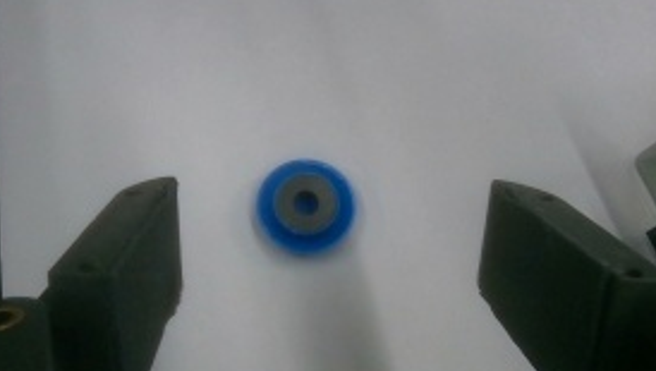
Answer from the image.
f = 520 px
Is the spot at [571, 92] farther from the camera than the wheel located at [307, 207], or is it the other way around?

The spot at [571, 92].

Find which of the spot at [317, 53] and the spot at [463, 293] lies farther from the camera.

The spot at [317, 53].

The spot at [535, 149] — depth?

6.9 inches.

distance from camera to the spot at [290, 34]?

7.2 inches.

what is distance of the spot at [118, 1] to the camera

7.1 inches.

how far apart the spot at [463, 293] and the wheel located at [307, 207]

2.0 inches.

